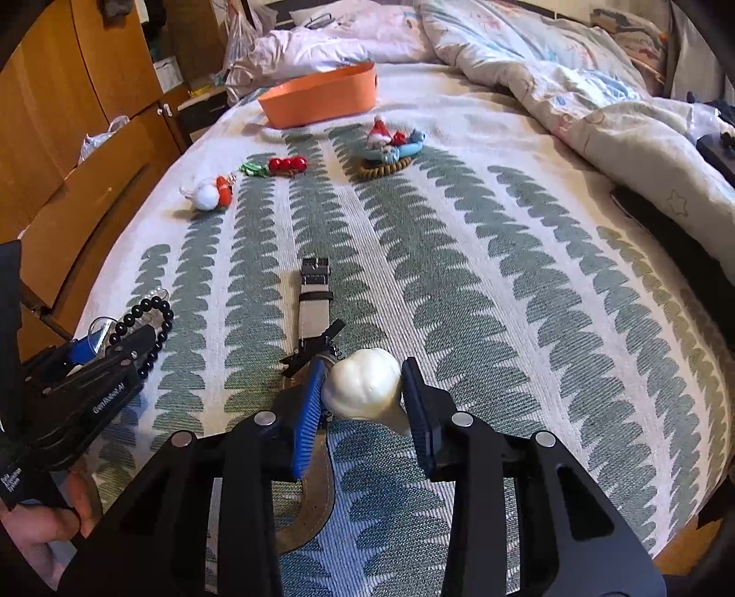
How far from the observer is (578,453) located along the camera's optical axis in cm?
10.0

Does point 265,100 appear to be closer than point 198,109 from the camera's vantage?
Yes

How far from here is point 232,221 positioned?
26.6 cm

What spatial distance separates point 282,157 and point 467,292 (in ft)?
1.037

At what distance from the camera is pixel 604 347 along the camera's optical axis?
127mm

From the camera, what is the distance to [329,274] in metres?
0.195

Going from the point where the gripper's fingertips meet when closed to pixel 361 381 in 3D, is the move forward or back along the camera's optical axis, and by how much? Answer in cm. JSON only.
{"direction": "back", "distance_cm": 3.1}

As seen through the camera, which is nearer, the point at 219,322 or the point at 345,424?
the point at 345,424

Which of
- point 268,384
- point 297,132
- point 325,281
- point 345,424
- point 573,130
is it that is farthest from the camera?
point 297,132

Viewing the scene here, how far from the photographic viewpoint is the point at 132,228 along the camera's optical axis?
307 mm

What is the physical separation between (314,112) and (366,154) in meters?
0.205

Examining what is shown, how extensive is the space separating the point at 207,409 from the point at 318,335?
8.9 cm

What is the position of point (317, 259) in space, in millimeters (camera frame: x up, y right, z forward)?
(25, -32, 199)

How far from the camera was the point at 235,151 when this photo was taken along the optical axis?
1.229ft

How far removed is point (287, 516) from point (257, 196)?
28.7 cm

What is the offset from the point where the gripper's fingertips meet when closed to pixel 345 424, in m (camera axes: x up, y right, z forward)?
(-0.031, -0.010, 0.009)

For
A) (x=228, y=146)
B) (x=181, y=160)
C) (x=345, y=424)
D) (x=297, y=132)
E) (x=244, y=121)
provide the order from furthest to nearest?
(x=244, y=121)
(x=181, y=160)
(x=228, y=146)
(x=297, y=132)
(x=345, y=424)

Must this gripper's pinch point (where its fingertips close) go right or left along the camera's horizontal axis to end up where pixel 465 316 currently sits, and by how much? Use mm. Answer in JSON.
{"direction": "right", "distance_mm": 57}

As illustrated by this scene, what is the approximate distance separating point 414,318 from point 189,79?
2.053 m

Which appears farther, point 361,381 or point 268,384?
point 268,384

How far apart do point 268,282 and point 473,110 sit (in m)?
0.396

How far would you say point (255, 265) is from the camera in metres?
0.222

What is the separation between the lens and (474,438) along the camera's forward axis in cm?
6.4

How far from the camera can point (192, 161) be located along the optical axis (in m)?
0.383

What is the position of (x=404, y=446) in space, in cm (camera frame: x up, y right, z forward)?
(-7.4, 2.0, 12.4)

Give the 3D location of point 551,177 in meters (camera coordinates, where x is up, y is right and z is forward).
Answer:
(0.127, 0.203, 0.239)

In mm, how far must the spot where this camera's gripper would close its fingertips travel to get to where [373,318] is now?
45
